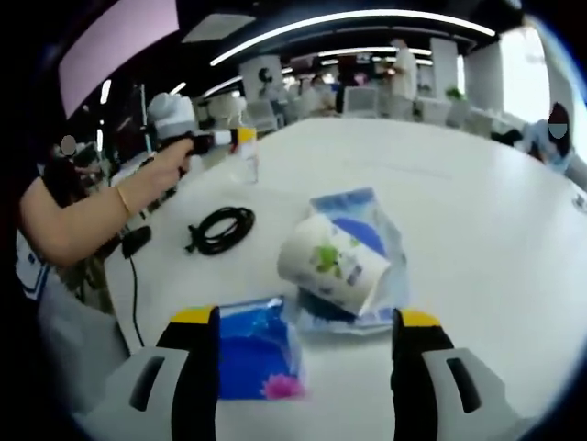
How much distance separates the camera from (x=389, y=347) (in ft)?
0.453

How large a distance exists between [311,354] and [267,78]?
138.80 inches

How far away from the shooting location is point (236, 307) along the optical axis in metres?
0.194

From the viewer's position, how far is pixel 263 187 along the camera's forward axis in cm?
41.3

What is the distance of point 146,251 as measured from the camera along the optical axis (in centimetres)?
31.4

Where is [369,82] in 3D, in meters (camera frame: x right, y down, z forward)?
(1.078, -2.314, 2.413)

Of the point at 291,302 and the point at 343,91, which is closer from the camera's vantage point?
the point at 291,302

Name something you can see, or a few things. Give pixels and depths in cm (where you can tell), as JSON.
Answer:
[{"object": "bottle", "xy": [244, 158], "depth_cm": 34.5}, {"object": "coiled black cable", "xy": [220, 230]}, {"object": "blue tissue pack", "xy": [252, 354], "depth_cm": 14.0}, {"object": "blue packet", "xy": [359, 213], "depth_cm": 27.1}, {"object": "paper cup", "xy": [332, 262], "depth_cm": 14.5}]

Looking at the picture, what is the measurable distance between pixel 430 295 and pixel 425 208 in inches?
6.32

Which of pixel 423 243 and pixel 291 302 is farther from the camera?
pixel 423 243

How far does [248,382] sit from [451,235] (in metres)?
0.302

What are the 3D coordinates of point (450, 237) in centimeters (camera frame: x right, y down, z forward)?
(20.8, 1.9, 21.6)

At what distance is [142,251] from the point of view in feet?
1.041

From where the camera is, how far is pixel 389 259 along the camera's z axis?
20.1 cm

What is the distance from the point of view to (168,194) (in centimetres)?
66.1

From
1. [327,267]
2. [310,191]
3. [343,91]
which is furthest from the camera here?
[343,91]

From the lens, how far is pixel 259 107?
8.349ft

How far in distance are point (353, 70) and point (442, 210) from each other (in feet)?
10.475
